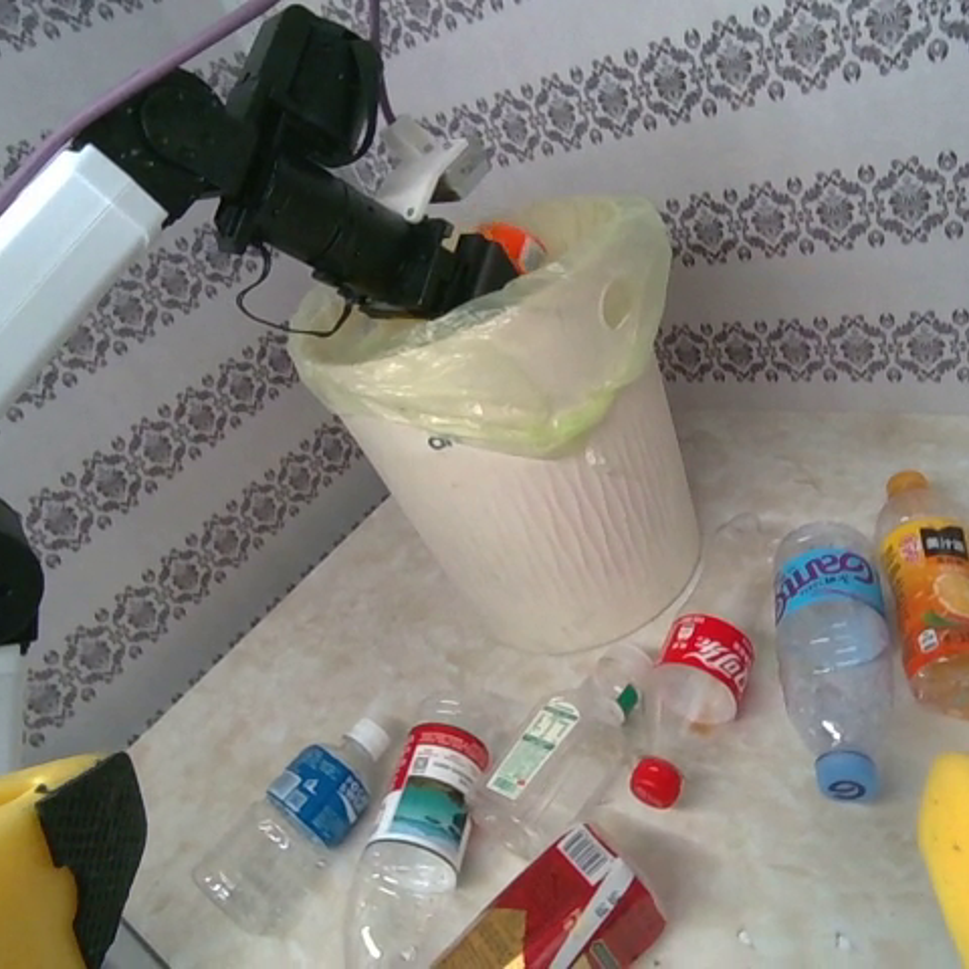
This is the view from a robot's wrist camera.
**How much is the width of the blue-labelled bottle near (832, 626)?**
about 6.7 cm

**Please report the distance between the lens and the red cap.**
about 48.3 cm

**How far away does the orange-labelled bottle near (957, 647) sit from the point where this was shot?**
about 45.7 cm

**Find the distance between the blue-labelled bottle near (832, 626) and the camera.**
about 50.0 cm

